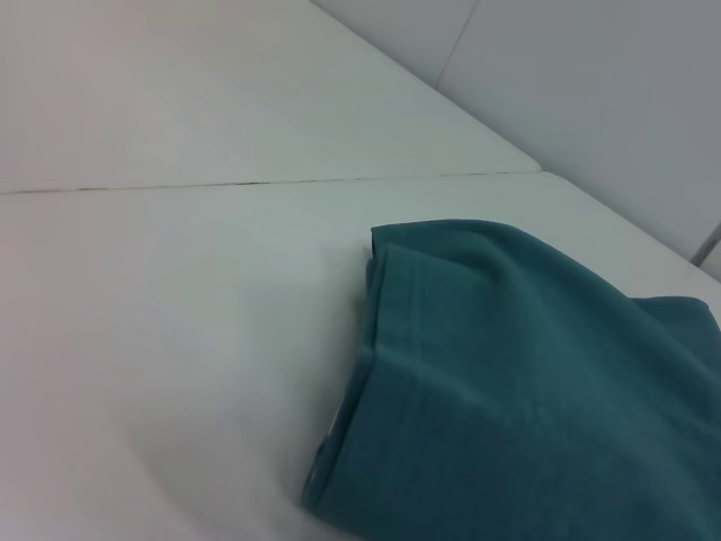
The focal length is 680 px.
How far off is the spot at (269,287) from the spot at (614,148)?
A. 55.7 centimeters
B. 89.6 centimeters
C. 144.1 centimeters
A
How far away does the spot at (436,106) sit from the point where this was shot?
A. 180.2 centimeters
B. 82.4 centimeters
B
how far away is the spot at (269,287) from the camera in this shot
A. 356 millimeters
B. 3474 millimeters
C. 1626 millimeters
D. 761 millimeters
A
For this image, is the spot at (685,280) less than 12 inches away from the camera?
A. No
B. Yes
A
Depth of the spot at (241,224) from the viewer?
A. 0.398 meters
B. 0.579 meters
A
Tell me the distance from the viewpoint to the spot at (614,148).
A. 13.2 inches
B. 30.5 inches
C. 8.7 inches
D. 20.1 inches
B
